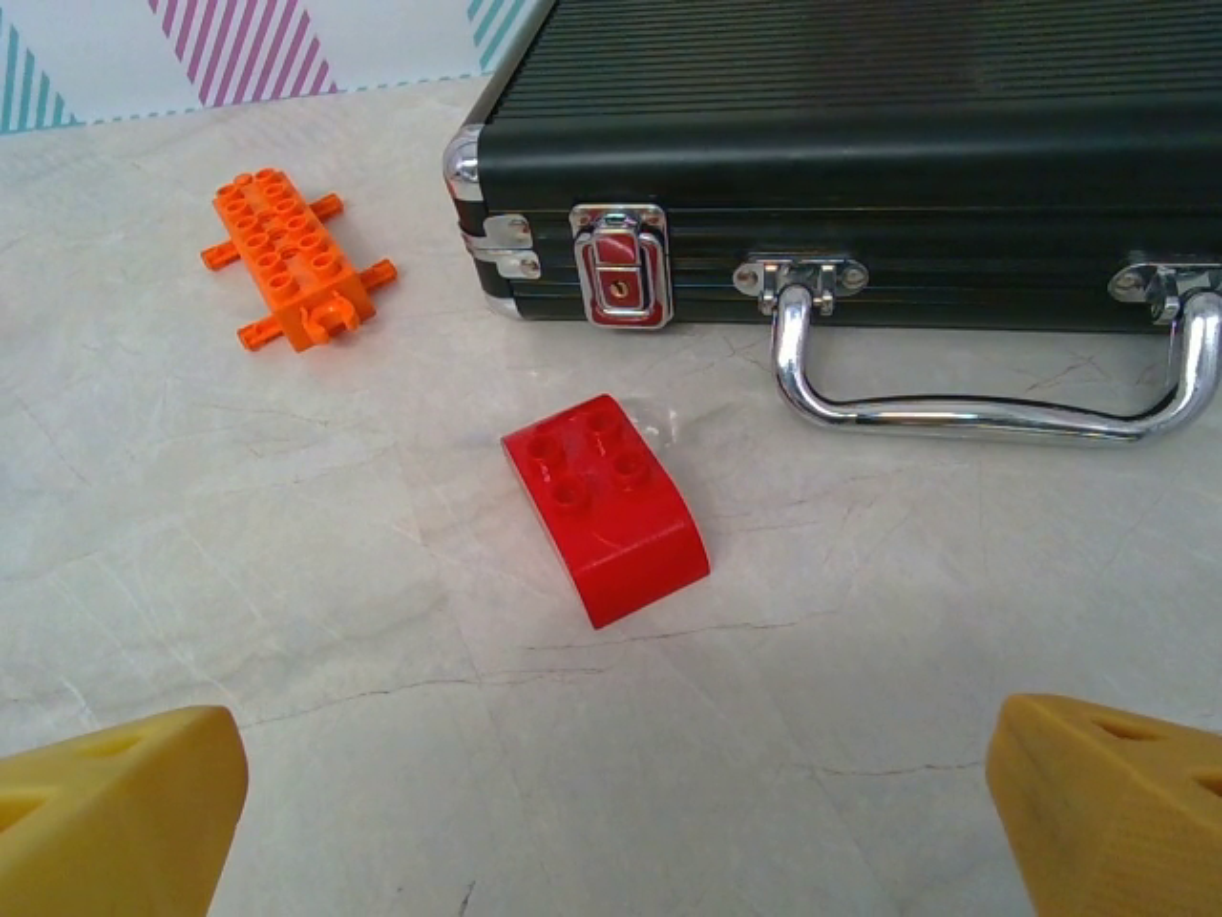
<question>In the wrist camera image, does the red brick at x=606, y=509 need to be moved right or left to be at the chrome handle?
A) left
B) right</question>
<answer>B) right</answer>
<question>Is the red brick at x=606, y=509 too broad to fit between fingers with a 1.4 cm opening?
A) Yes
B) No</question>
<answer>A) Yes</answer>
